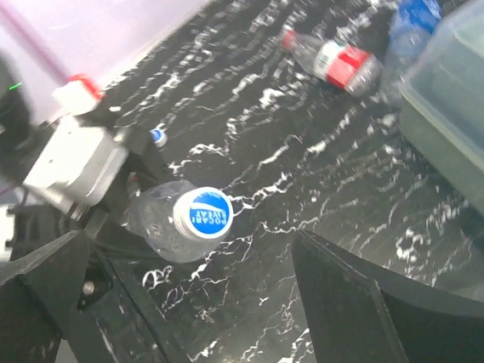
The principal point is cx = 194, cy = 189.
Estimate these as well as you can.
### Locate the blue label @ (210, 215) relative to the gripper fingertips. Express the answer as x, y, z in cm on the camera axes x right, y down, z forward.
1.1, -0.4, 5.7

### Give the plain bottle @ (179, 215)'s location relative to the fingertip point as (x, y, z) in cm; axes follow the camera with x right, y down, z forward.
-0.7, -0.4, 6.5

